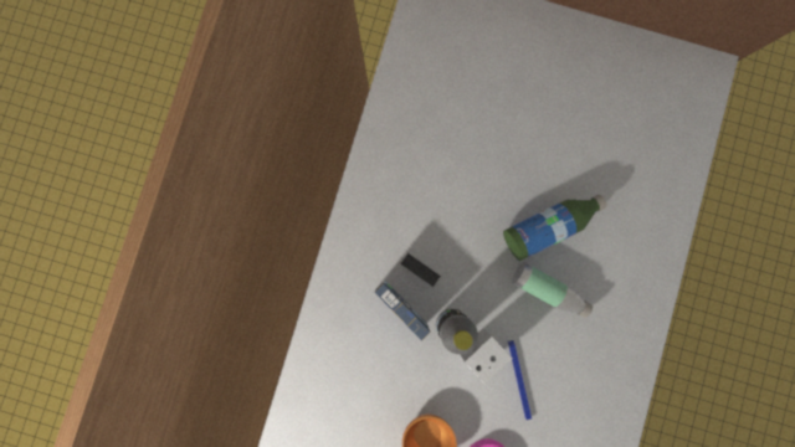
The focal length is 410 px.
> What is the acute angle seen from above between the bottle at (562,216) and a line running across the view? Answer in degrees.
26°
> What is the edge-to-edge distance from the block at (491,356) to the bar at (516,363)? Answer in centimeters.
1.4 centimeters
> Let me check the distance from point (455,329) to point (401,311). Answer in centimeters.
9.8 centimeters
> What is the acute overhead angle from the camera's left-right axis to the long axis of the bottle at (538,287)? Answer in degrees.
29°
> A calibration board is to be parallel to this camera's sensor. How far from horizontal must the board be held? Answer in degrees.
4°
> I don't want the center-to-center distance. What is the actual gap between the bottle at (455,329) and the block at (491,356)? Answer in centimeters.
1.3 centimeters
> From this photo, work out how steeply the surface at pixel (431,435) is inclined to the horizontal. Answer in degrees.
0°
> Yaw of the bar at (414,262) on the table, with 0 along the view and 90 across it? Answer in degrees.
54°
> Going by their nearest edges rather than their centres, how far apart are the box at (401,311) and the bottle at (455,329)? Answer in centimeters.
1.6 centimeters
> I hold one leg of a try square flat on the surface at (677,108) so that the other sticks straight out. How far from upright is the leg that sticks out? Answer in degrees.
0°
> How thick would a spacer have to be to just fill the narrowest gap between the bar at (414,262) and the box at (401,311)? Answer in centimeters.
4.3 centimeters
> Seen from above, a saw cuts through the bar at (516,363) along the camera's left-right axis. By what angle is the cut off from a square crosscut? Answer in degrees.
11°
